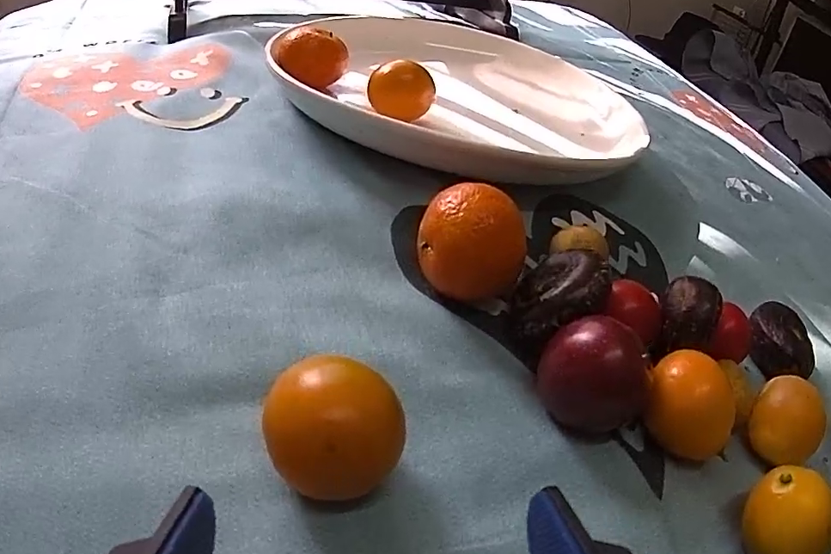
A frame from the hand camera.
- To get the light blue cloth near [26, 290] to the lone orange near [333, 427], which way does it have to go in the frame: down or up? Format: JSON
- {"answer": "down"}
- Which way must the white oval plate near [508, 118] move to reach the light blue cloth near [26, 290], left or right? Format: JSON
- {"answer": "left"}
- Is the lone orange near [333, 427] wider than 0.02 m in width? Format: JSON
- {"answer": true}
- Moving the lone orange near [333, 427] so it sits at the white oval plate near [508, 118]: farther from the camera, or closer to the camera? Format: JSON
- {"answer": "farther"}
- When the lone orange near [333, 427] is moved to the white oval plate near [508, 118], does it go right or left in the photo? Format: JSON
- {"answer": "right"}
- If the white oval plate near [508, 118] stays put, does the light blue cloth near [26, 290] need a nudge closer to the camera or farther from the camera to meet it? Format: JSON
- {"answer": "farther"}
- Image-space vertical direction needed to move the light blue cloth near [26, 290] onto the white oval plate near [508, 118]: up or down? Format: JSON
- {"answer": "up"}
